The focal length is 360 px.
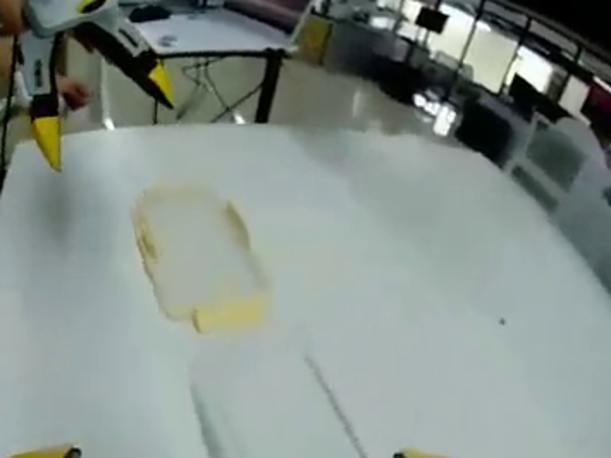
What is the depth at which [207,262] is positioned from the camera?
1.158 ft

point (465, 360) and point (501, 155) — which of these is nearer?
point (465, 360)

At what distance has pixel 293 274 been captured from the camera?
37.7 cm

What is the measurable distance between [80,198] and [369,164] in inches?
19.11

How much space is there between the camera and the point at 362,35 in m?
4.546

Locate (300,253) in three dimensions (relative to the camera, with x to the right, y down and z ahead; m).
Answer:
(-0.006, 0.028, 0.405)

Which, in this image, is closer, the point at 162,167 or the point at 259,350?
the point at 259,350

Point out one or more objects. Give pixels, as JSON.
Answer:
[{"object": "clear flat lid", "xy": [288, 431]}]

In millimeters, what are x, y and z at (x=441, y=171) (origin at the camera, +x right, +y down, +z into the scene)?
(310, -138, 784)

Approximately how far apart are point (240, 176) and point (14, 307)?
0.334 meters

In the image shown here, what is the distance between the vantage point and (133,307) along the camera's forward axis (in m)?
0.285

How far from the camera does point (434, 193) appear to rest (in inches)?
26.12

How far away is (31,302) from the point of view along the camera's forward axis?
0.252m

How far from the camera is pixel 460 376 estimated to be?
341 millimetres

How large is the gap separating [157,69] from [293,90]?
3316mm

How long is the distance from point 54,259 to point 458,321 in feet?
1.492

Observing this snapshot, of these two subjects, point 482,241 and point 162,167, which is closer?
point 162,167

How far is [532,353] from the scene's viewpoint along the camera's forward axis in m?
0.413
